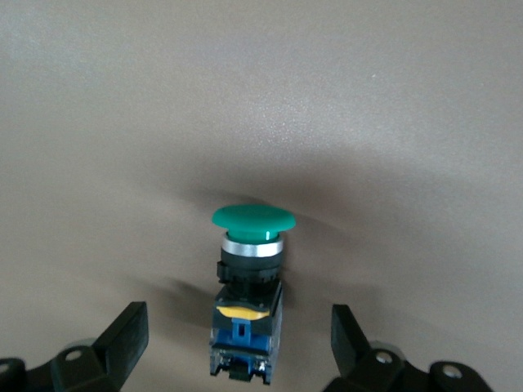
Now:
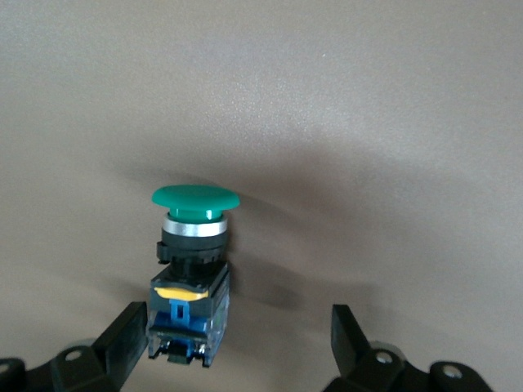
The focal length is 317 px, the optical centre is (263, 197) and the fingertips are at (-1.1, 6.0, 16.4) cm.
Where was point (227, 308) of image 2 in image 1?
[280, 324]
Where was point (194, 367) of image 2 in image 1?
[254, 383]
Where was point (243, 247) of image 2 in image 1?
[295, 263]
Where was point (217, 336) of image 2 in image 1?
[275, 352]
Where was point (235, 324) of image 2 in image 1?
[287, 339]
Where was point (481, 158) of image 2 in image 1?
out of view
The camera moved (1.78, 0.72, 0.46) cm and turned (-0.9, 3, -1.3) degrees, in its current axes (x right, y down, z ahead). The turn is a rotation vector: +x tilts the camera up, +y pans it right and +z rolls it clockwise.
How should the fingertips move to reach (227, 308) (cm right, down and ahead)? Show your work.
Match in image 1: (280, 324)
Lens distortion: small
Corrected for the turn = (280, 324) rotated by (0.9, -3, 1.3) degrees = (261, 318)
Shift in x = 261 − 227 = 34 px
Pixels from centre = 261 − 263 = -2 px
Depth = (focal length × move right − pixels from centre × move ahead) / shift = (317 × 1.78 − (-2) × 0.46) / 34 = (564.26 − (-0.92)) / 34 = 565.18 / 34 = 16.6 cm
Right of the camera = (x − centre x) × depth / focal length = (227 − 263) × 16.6 / 317 = -1.9 cm
Down from the camera = (y − centre y) × depth / focal length = (308 − 197) × 16.6 / 317 = 5.8 cm
Offset = (right, down, depth) − fingertips = (-1.9, 5.8, 16.6) − (-1.1, 6.0, 16.4) = (-0.8, -0.2, 0.2) cm
If I closed now, would that point be between the fingertips? yes
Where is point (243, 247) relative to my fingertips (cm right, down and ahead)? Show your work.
Match in image 1: (295, 263)
Lens distortion: small
Corrected for the turn = (295, 263) rotated by (0.9, -3, 1.3) degrees = (277, 258)
Shift in x = 277 − 243 = 34 px
Pixels from centre = 277 − 263 = 14 px
Depth = (focal length × move right − pixels from centre × move ahead) / shift = (317 × 1.78 − 14 × 0.46) / 34 = (564.26 − 6.44) / 34 = 557.82 / 34 = 16.4 cm
Right of the camera = (x − centre x) × depth / focal length = (243 − 263) × 16.4 / 317 = -1.0 cm
Down from the camera = (y − centre y) × depth / focal length = (247 − 197) × 16.4 / 317 = 2.6 cm
Offset = (right, down, depth) − fingertips = (-1.0, 2.6, 16.4) − (-1.1, 6.0, 16.4) = (0.1, -3.4, 0.0) cm
If I closed now, would that point be between the fingertips? no
